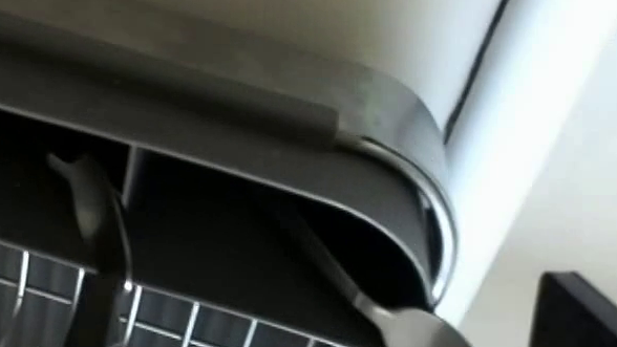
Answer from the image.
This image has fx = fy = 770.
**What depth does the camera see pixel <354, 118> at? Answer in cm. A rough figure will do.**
25 cm

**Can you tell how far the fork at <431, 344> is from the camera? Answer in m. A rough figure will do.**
0.23 m

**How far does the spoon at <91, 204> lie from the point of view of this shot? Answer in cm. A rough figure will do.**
25 cm

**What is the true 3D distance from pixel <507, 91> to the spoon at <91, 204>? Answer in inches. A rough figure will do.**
8 in

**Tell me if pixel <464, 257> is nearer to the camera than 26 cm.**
no

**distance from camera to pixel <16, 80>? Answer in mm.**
213 mm

